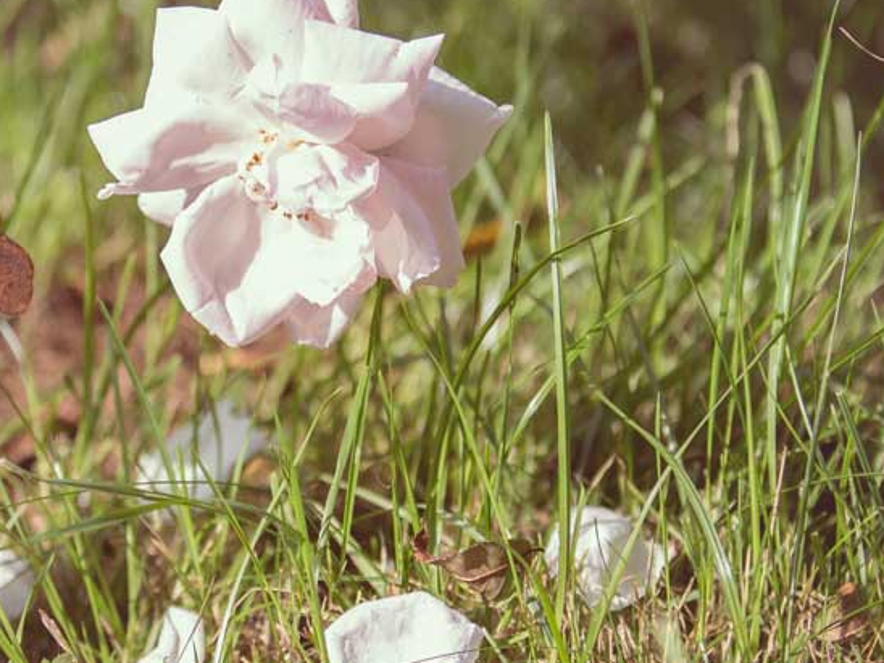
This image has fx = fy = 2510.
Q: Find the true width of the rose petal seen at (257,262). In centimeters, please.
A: 4.1
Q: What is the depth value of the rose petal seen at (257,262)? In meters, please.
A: 0.492
